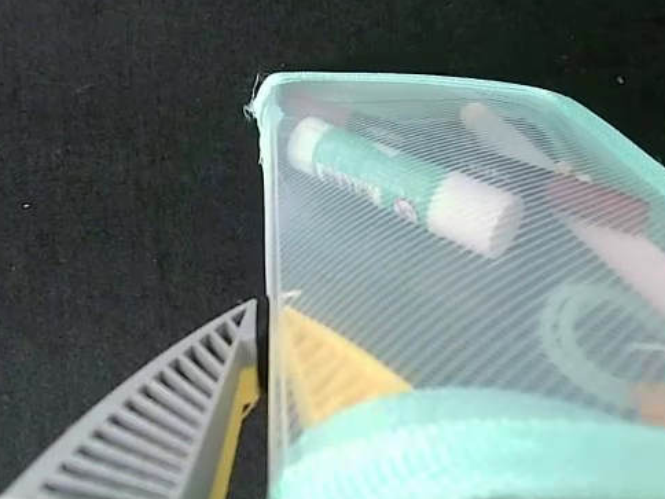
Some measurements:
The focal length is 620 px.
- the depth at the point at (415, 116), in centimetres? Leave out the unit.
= 21.2
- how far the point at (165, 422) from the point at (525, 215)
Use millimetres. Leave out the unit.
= 138
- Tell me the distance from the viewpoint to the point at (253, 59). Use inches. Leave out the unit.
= 8.5
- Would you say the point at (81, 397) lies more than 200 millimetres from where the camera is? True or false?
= true
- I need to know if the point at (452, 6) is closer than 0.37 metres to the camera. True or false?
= true
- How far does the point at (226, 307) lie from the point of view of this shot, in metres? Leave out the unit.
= 0.242
